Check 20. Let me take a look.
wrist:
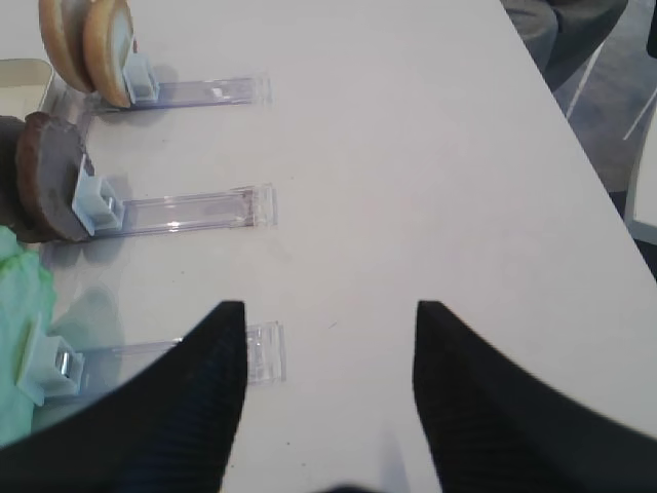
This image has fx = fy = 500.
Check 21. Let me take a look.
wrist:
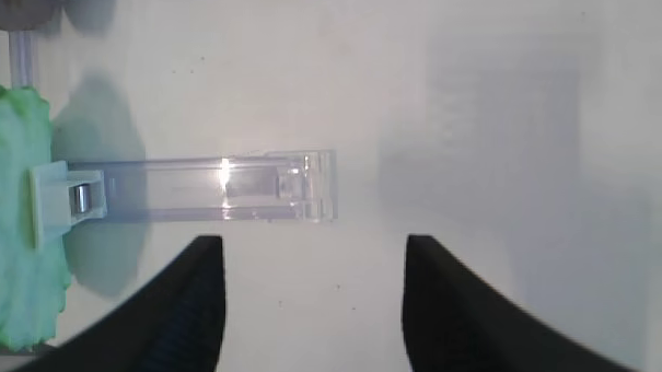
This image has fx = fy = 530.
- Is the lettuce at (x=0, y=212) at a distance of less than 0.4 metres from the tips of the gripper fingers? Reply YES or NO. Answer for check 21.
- YES.
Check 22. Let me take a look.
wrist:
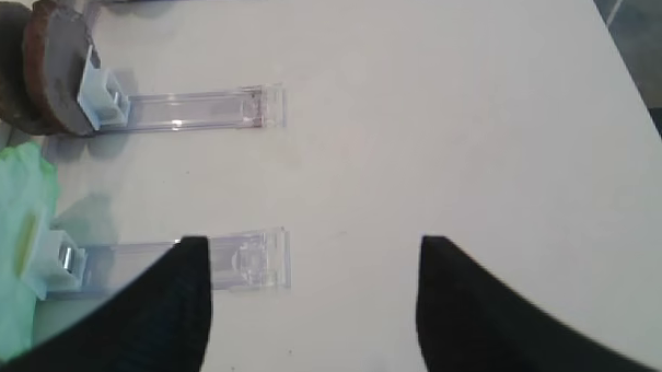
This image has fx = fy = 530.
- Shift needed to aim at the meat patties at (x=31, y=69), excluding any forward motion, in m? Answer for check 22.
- Left: 0.168 metres / up: 0.001 metres.
